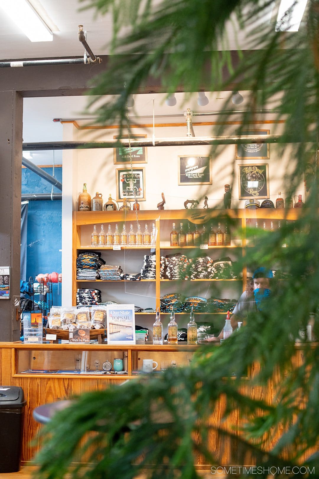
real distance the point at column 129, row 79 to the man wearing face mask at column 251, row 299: 1.73 m
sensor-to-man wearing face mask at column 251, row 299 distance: 4.68 m
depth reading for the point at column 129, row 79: 4.76 m
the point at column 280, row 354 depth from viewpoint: 4.45 m
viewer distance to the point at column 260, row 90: 4.76 m
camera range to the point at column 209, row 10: 4.49 m
